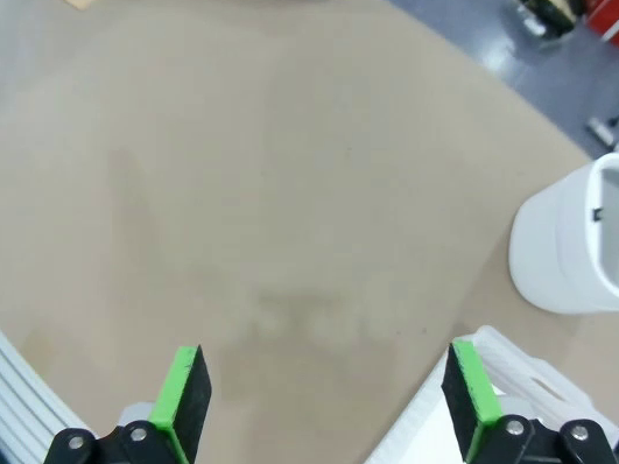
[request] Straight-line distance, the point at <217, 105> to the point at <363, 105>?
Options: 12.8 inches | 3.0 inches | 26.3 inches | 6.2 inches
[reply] 6.2 inches
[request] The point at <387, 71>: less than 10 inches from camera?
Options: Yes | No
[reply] No
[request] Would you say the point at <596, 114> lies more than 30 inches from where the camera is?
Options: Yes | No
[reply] Yes
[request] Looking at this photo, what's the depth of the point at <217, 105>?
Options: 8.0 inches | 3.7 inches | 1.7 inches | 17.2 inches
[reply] 17.2 inches
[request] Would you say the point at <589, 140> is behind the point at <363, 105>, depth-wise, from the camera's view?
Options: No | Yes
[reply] Yes
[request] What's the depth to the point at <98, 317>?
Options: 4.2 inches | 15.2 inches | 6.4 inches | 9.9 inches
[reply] 15.2 inches
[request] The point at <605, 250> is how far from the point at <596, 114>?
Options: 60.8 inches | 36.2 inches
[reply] 60.8 inches
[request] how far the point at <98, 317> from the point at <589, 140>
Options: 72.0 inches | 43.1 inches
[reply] 72.0 inches
